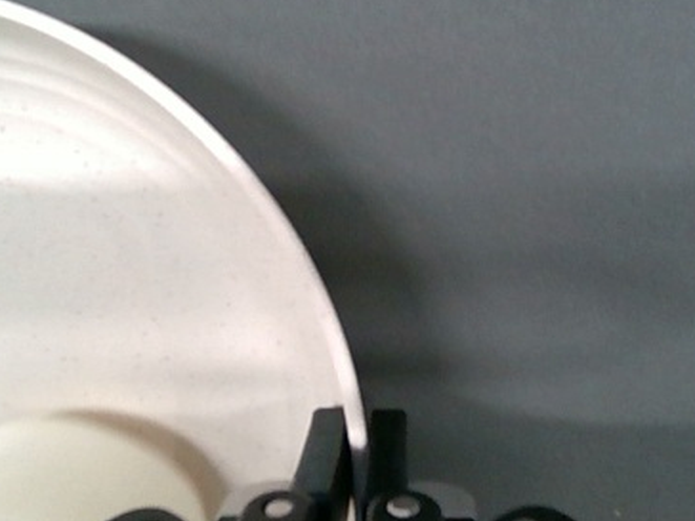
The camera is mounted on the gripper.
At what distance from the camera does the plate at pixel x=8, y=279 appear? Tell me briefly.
About 18.6 cm from the camera.
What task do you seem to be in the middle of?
Gripping a dish by its rim
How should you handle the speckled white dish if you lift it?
Hold its rim firmly and keep it level so that nothing on it slides off.
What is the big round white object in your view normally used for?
It's normally used for holding or serving food.
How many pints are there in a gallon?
Eight pints
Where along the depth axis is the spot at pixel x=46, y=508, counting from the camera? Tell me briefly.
It's 19.9 cm away.
